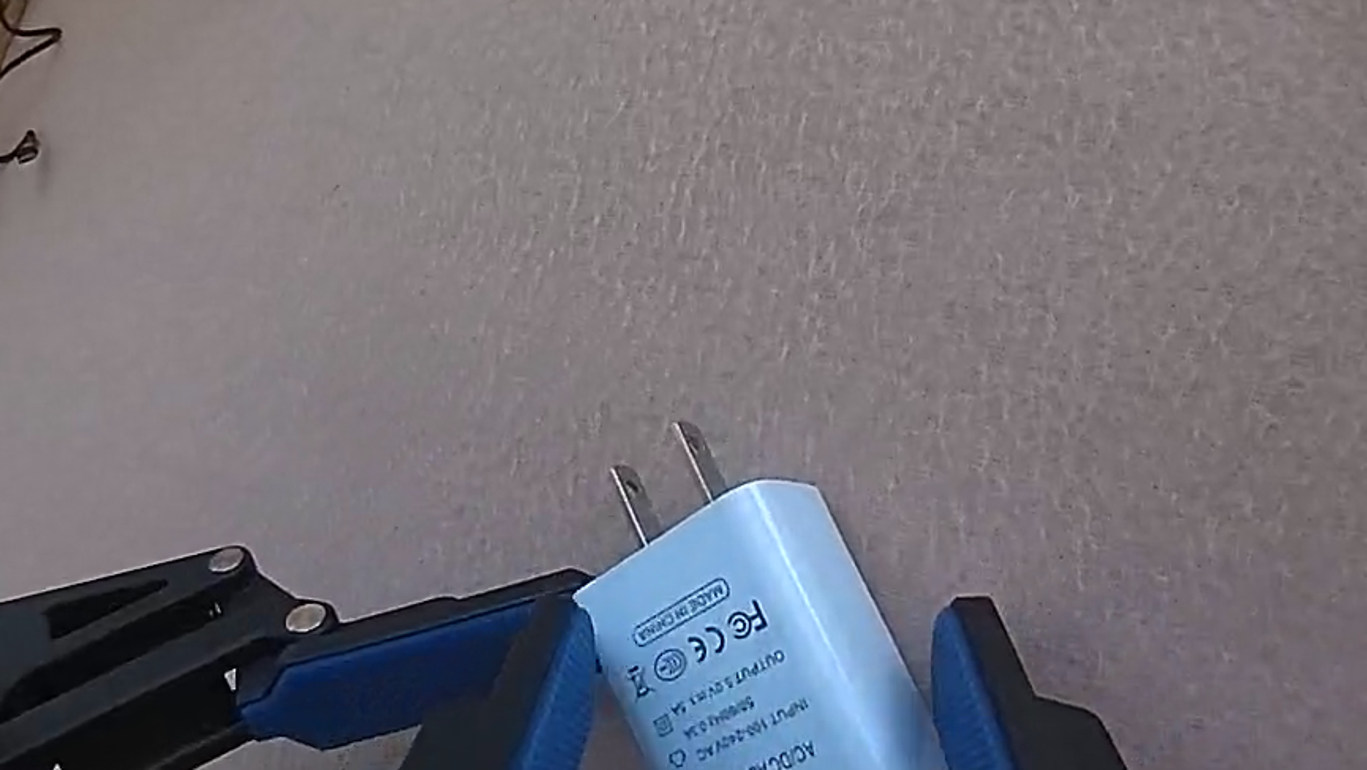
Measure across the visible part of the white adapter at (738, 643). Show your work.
True size ≈ 3.7 cm
Edges: (620, 703), (864, 581)
Size in the image = √((864 − 620)² + (703 − 581)²) = 273 px
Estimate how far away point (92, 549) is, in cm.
26.3
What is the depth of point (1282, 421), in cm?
11.2
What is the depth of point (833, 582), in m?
0.12
